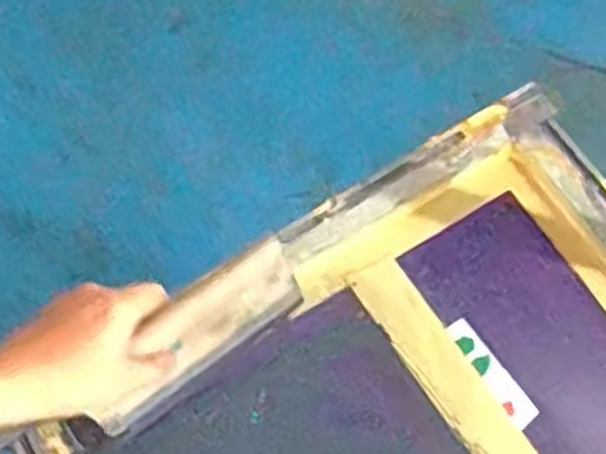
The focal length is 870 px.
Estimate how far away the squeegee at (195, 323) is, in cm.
63.7
